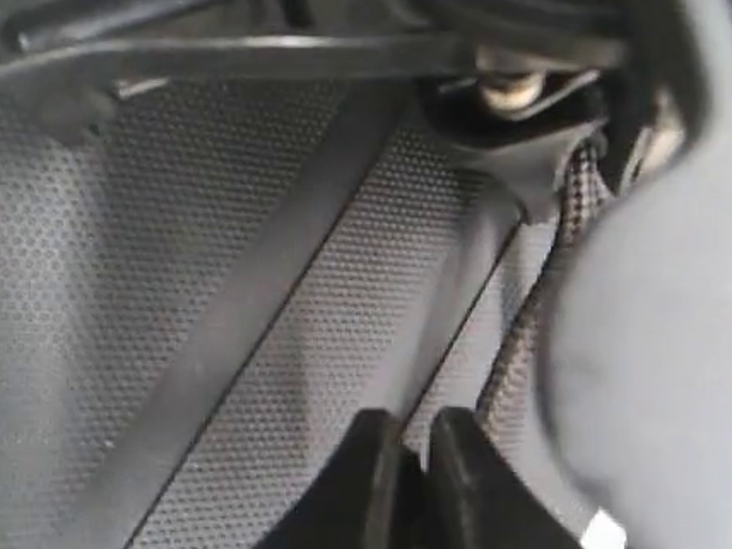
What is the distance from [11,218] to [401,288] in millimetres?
76

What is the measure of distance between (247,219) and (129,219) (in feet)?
0.072

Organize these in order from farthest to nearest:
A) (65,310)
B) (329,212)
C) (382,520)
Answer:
1. (329,212)
2. (65,310)
3. (382,520)

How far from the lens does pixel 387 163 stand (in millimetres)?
177

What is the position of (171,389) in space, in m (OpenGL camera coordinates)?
(-0.036, -0.021, -0.158)

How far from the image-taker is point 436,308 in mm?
182

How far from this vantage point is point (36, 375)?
14.8cm

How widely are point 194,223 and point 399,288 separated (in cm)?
4.5

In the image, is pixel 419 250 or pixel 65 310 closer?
pixel 65 310

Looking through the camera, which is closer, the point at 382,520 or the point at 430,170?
the point at 382,520

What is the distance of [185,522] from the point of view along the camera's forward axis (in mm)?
159

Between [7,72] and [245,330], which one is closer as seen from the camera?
[7,72]

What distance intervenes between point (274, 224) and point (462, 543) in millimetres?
96

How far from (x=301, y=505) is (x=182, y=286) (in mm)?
79

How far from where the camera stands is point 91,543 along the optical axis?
0.499ft

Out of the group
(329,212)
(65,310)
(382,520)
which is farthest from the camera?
(329,212)

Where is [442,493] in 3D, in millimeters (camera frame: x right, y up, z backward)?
(9, -25, -95)

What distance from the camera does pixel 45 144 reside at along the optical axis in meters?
0.148

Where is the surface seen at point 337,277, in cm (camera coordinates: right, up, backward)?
(-0.6, -0.1, -17.2)

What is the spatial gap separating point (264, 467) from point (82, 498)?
0.033m

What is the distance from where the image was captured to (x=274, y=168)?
166 mm

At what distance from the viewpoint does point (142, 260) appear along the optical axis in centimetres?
15.5

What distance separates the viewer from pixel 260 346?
16.5 cm
